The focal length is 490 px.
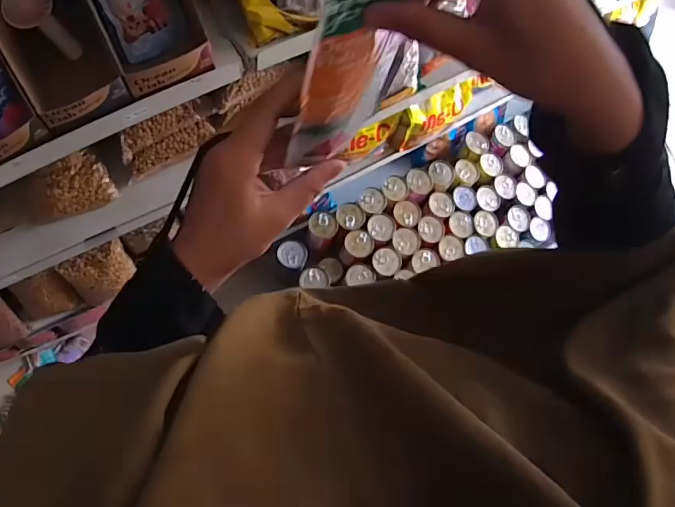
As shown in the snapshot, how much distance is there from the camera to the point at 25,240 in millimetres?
722

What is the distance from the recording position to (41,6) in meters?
0.414

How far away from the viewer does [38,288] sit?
0.836m

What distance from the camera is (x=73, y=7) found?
18.40 inches

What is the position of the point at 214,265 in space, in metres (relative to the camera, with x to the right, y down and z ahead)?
(-0.077, 0.008, 0.300)

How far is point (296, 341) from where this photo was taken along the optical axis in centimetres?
33.1

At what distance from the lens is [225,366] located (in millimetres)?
292

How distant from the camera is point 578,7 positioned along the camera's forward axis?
17.6 centimetres

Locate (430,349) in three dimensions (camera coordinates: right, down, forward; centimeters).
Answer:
(6.2, 6.1, 31.1)

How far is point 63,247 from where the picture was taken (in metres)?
0.726

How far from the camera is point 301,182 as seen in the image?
0.304 meters

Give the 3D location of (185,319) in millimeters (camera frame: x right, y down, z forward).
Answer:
(-97, 44, 306)
